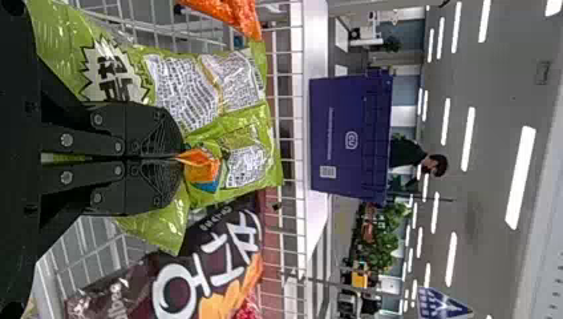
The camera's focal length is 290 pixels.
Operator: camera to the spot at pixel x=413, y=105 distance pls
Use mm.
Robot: 10686 millimetres
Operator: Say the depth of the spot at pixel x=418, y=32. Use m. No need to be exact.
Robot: 10.85 metres
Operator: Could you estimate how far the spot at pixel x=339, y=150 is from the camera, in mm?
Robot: 1216 millimetres
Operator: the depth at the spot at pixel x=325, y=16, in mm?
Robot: 1368 millimetres
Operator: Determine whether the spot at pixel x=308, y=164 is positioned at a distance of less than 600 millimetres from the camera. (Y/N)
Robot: N
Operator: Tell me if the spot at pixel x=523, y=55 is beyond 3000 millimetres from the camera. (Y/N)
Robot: Y
